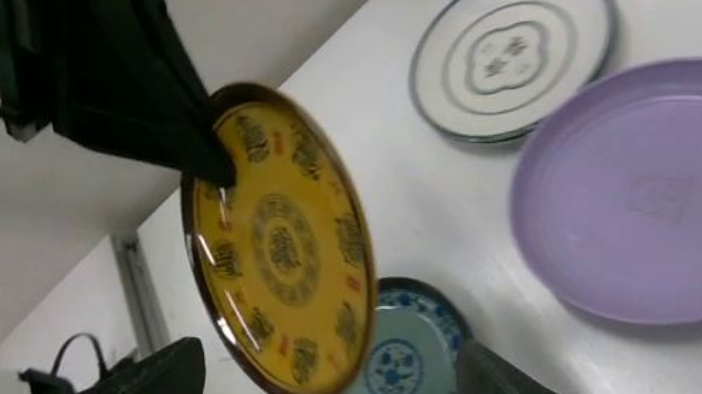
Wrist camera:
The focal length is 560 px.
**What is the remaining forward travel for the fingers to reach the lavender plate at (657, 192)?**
Roughly 219 mm.

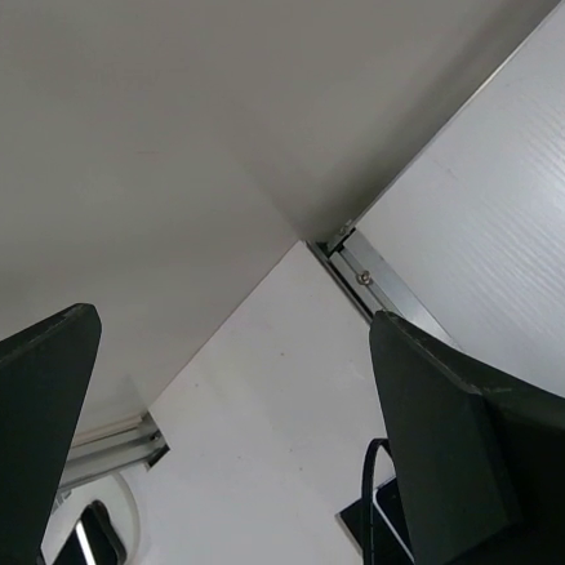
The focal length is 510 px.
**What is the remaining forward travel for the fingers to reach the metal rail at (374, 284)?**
Roughly 164 mm.

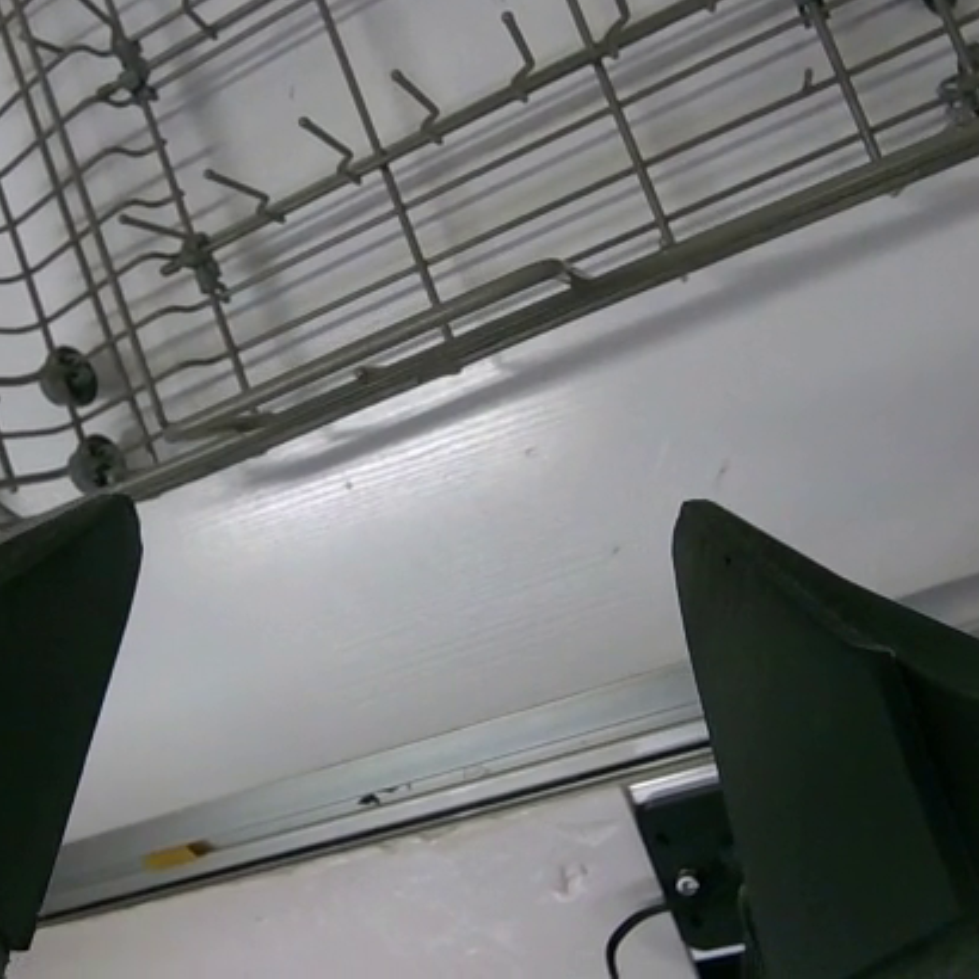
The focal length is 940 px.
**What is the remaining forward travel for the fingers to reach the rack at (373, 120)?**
Roughly 330 mm.

